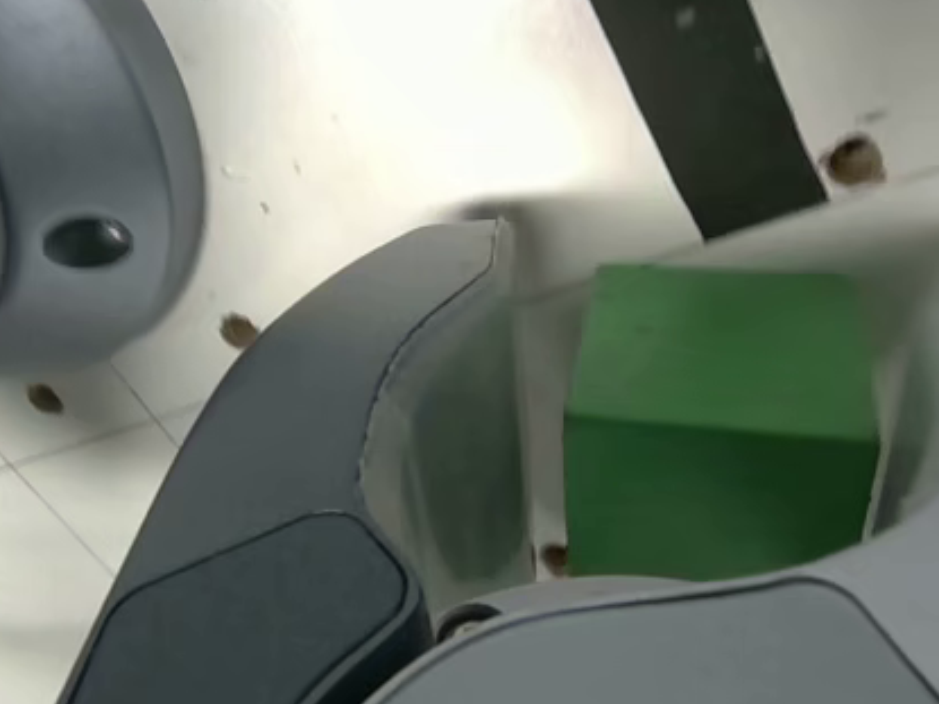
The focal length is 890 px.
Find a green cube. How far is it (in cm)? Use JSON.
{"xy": [722, 447], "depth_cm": 11.5}
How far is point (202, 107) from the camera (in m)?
0.148
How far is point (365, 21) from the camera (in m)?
0.134
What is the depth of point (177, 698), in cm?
6.3
